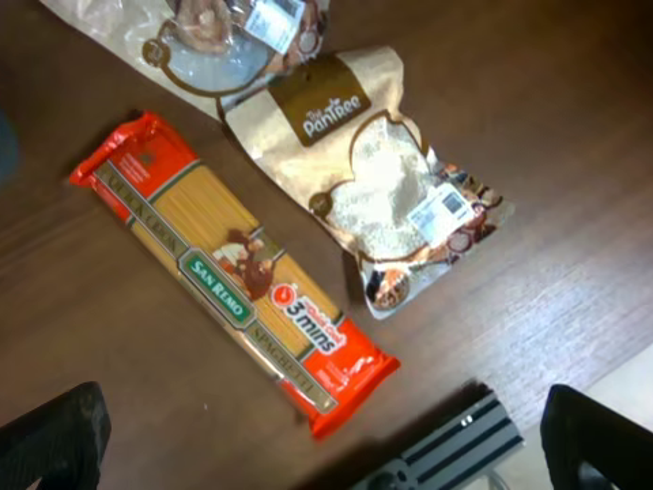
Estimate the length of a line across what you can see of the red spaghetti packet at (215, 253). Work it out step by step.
True size ≈ 31.1 cm
Endpoints: (106, 141), (361, 403)
Apparent size = √((361 - 106)² + (403 - 141)²) = 366 px
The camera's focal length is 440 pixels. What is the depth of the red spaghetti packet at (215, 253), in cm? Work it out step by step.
Depth = focal length · true size / apparent size = 440 · 31.1 / 366 = 37.4 cm
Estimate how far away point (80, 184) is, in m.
0.368
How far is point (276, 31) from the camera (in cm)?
38.2
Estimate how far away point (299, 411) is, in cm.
40.3
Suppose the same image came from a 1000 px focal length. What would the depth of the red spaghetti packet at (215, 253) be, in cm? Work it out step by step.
Depth = focal length · true size / apparent size = 1000 · 31.1 / 366 = 85.0 cm
